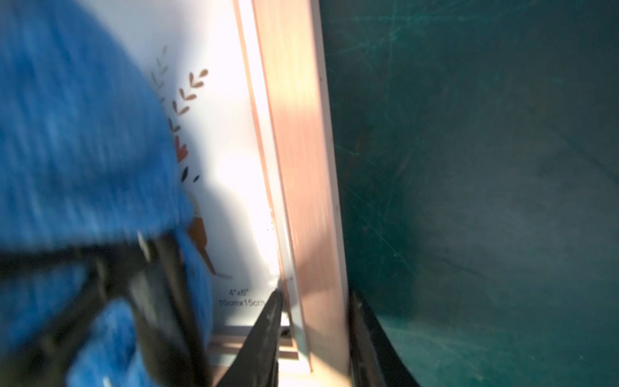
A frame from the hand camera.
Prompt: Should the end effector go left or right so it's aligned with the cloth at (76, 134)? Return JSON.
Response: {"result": "left"}

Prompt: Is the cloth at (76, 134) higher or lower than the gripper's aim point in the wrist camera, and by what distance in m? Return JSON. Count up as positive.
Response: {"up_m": 0.076}

